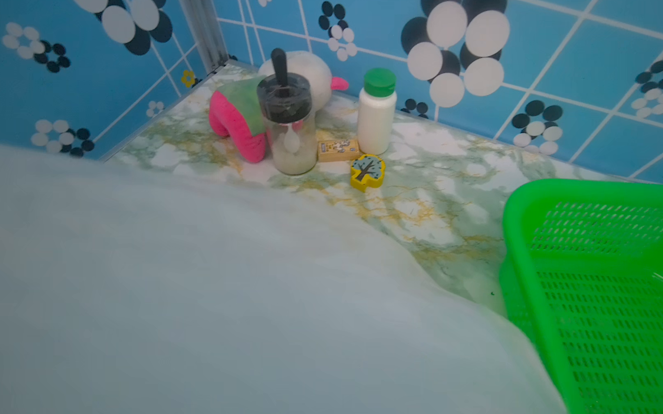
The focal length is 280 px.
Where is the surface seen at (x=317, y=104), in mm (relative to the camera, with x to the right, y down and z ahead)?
(-20, -148, 425)

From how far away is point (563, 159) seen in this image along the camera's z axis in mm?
442

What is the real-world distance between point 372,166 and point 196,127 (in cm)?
29.3

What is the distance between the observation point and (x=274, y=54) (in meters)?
0.291

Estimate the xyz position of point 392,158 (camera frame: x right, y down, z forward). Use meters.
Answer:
(0.094, -0.070, 0.415)

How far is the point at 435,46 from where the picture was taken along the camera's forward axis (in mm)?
415

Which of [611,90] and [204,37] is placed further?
[204,37]

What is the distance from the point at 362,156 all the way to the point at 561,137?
1.068 feet

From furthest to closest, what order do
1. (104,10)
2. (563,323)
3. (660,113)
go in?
(104,10) → (660,113) → (563,323)

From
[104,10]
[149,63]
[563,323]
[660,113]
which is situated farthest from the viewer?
[149,63]

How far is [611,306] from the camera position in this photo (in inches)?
11.22

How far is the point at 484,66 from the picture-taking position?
0.403 metres

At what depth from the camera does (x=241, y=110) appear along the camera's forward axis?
36.7cm

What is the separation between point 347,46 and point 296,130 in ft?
0.757

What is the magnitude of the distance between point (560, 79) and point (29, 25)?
27.58 inches

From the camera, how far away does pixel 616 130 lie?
38.3cm

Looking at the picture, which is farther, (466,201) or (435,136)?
(435,136)

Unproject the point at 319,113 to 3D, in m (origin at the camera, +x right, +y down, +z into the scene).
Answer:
(-0.018, -0.151, 0.473)

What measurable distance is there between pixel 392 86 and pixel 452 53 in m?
0.150

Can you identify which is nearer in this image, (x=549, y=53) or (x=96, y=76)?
(x=549, y=53)

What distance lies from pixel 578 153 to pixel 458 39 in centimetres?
26.2

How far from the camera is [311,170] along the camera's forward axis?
40.1 centimetres

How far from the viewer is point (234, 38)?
0.563 metres
